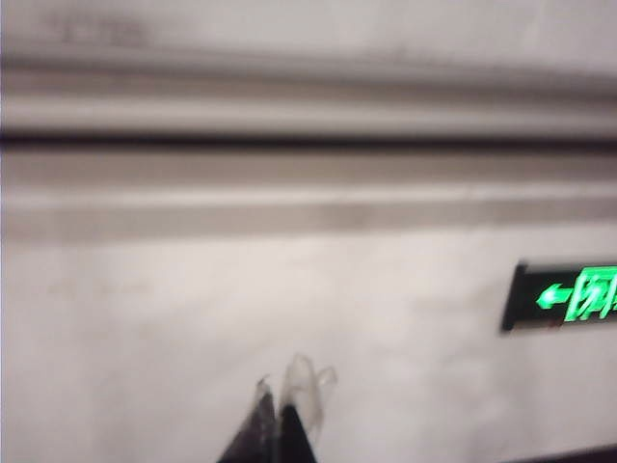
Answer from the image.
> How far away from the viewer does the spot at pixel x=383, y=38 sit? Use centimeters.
34.6 cm
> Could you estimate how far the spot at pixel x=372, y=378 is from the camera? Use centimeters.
90.1 cm
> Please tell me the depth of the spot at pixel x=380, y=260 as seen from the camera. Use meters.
0.804 m
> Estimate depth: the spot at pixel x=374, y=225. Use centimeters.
77.3 cm
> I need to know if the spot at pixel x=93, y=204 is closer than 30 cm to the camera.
No
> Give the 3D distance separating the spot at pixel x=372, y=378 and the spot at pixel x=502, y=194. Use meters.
0.445 m
